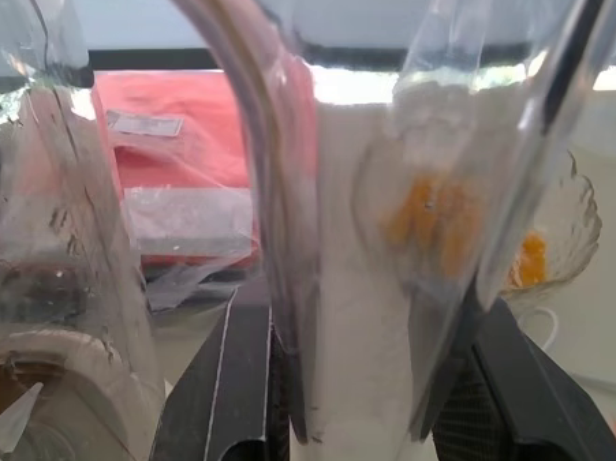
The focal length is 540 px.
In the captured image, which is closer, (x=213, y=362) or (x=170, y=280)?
(x=213, y=362)

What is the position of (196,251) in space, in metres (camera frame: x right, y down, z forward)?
(-0.064, 0.012, 0.313)

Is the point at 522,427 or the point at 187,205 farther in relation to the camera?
the point at 187,205

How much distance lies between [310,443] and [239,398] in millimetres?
20

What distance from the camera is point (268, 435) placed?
0.195 feet

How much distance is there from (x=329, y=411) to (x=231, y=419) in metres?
0.02

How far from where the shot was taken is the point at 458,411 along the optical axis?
7.1 cm

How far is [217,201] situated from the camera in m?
0.34

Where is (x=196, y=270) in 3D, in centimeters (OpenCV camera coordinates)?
(-6.5, 2.4, 31.7)

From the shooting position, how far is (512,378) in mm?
66

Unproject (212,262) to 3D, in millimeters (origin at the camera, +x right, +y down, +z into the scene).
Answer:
(-55, 19, 316)

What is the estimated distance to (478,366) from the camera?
6.7 centimetres

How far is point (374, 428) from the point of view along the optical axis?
74mm

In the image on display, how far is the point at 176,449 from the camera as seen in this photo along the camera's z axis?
5.8 cm

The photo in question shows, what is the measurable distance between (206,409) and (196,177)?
298 millimetres

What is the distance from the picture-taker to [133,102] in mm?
415

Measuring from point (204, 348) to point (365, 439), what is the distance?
26 millimetres

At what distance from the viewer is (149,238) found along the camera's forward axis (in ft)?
1.03

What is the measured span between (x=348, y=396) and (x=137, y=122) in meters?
0.37

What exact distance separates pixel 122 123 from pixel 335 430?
1.153ft
